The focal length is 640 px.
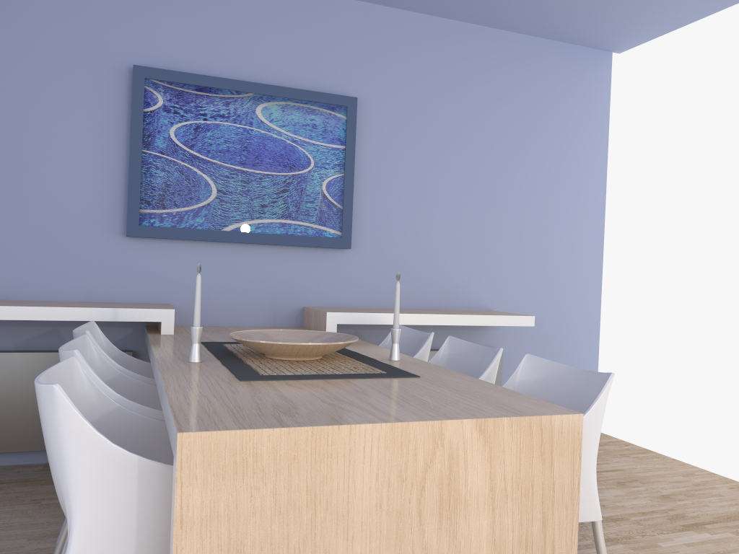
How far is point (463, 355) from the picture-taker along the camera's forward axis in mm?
2762

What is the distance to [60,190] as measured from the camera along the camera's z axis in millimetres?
3312

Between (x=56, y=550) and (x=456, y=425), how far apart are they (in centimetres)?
166

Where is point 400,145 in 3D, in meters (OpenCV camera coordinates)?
(0.20, -0.82, 3.99)

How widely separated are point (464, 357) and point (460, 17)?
2.38m

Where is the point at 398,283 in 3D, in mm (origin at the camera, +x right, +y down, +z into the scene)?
(112, 24, 2505)

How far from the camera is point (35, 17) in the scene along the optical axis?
3.25 meters

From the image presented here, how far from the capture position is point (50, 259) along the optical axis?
3.30 metres

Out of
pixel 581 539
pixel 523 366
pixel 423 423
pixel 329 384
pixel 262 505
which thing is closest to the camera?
pixel 262 505

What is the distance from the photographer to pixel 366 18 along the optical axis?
153 inches

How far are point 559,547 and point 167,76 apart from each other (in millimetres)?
2957

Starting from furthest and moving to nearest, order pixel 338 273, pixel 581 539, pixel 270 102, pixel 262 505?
pixel 338 273, pixel 270 102, pixel 581 539, pixel 262 505

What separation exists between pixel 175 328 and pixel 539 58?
2951 millimetres

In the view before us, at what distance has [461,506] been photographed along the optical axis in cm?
152

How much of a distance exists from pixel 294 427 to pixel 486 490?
51 centimetres

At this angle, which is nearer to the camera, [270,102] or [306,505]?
[306,505]

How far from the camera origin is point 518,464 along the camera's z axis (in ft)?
5.17

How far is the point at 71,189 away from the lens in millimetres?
3329

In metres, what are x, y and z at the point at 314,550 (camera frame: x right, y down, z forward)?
(-0.12, 0.60, 1.39)

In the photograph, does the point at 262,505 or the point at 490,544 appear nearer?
the point at 262,505

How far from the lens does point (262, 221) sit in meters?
3.62

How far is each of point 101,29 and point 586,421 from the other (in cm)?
307

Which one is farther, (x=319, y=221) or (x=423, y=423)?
(x=319, y=221)
